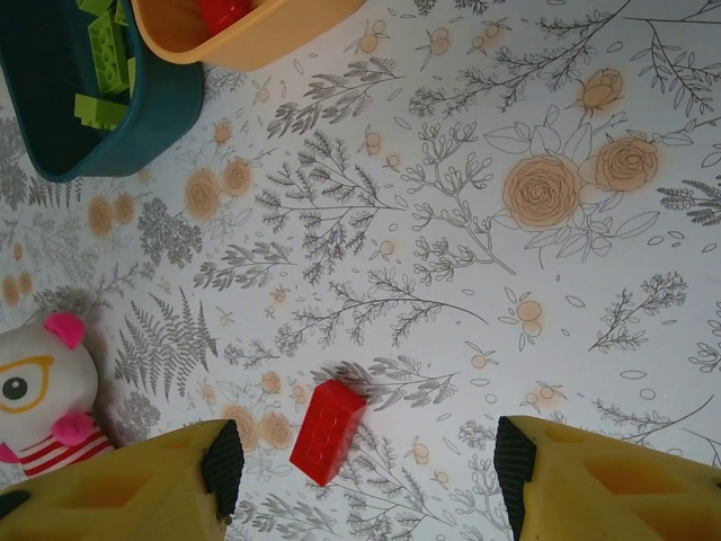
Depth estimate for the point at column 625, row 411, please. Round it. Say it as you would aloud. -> twenty-two centimetres
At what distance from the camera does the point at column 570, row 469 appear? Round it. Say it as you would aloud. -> seven centimetres
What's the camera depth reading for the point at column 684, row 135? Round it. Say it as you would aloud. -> twenty centimetres
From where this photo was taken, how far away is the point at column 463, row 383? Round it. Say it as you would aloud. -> twenty-seven centimetres
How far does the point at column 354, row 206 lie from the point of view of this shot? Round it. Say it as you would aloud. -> twenty-nine centimetres
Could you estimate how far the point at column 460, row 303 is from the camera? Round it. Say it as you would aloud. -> twenty-six centimetres
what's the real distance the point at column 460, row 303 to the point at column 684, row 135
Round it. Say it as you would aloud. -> fourteen centimetres
